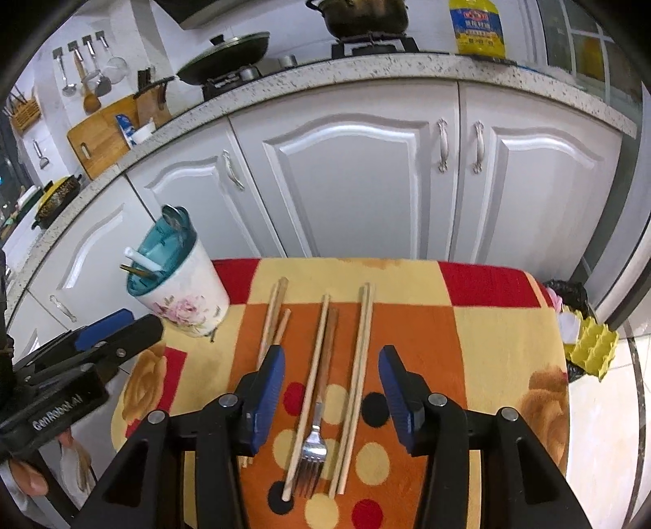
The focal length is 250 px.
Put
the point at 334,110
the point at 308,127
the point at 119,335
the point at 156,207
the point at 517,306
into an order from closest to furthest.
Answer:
1. the point at 119,335
2. the point at 517,306
3. the point at 334,110
4. the point at 308,127
5. the point at 156,207

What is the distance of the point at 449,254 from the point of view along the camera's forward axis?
58.0 centimetres

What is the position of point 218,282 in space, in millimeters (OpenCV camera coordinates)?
(-150, -8, 322)

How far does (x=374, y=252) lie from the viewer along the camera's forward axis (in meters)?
0.634

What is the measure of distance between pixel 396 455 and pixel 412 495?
0.044 metres

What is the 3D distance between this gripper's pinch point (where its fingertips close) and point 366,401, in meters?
0.120

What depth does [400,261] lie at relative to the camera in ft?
1.049

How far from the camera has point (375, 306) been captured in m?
0.288

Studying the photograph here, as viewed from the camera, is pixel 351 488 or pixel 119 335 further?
pixel 351 488

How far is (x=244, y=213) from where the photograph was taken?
606 millimetres

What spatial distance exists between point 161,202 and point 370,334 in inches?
28.94

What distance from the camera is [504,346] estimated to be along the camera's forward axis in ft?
0.705

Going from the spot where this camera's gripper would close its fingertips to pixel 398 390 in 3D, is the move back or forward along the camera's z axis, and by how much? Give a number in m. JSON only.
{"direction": "back", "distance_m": 0.045}

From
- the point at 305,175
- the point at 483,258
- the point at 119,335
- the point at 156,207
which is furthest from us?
the point at 156,207

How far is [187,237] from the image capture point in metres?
0.249

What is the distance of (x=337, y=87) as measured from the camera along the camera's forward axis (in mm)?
327

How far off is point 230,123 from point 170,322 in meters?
0.414

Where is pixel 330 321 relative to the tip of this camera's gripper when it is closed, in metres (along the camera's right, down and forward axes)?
(0.001, 0.001, 0.157)

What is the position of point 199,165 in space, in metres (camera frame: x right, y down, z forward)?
(-0.315, -0.303, 0.502)

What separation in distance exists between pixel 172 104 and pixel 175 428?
127.3 cm

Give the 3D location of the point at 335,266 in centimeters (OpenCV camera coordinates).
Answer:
(0.9, -3.0, 34.1)

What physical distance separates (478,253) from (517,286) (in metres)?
0.339

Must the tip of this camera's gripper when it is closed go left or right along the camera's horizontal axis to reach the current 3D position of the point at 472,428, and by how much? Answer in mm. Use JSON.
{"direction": "right", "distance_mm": 45}

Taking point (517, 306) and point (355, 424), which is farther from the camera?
point (517, 306)

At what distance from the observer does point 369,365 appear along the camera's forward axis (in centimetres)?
24.4

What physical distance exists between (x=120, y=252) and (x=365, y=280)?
29.09 inches

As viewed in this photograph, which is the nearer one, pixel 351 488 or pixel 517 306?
pixel 351 488
